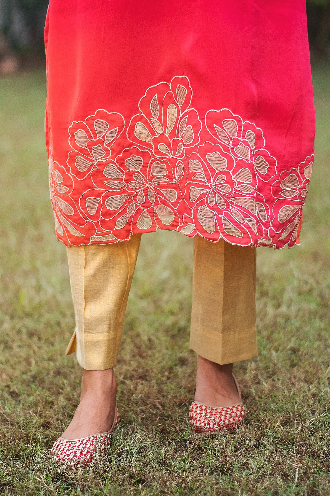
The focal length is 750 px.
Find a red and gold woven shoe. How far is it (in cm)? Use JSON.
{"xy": [82, 446], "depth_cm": 132.6}
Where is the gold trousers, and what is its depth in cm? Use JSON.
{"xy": [209, 300], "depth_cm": 142.2}
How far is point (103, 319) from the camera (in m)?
1.34
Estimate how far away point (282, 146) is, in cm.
126.9
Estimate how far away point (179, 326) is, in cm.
188.8
